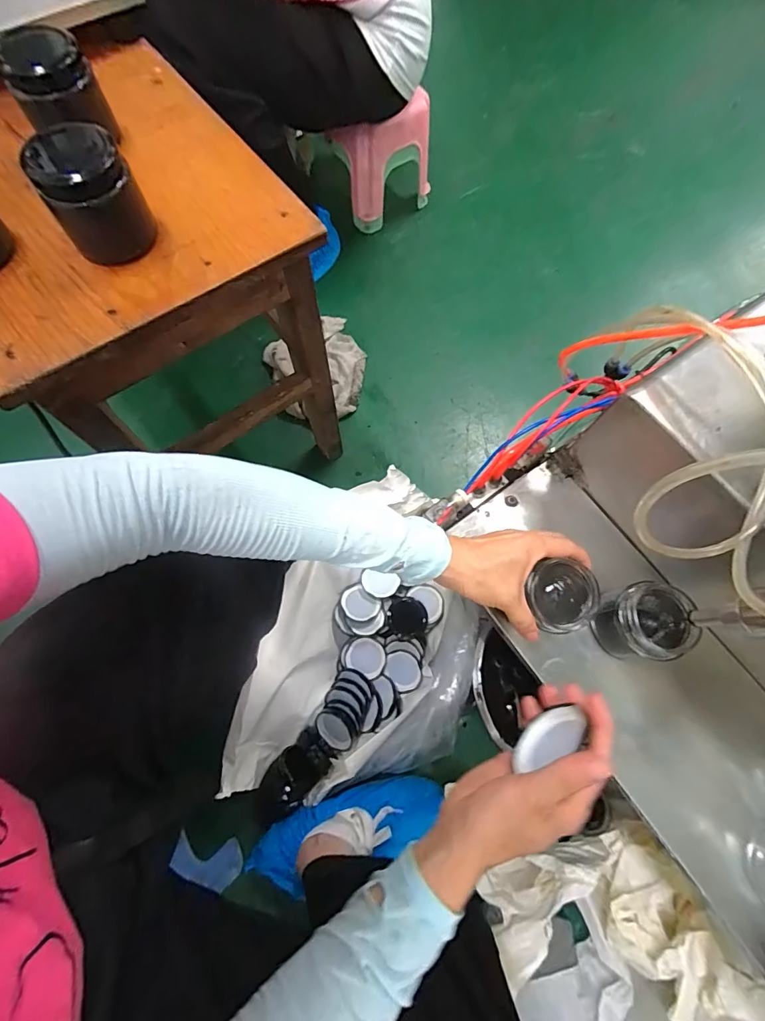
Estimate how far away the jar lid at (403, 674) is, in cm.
65.2
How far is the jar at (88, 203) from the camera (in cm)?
32.6
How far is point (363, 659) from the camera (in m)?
0.66
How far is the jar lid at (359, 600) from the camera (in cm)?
67.4
